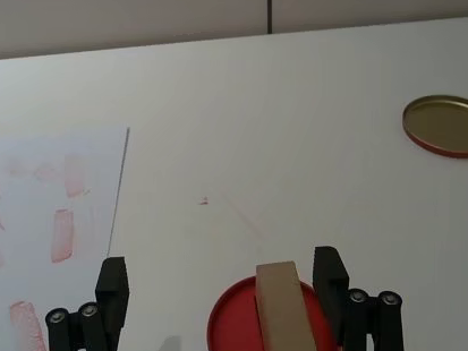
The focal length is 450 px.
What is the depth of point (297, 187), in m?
0.299
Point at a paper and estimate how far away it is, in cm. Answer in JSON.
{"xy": [6, 219], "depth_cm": 29.8}
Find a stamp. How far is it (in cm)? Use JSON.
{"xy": [286, 314], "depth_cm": 18.6}
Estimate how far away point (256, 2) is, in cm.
41.8
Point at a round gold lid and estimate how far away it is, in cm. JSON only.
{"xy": [453, 123], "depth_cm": 32.3}
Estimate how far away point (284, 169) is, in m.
0.311
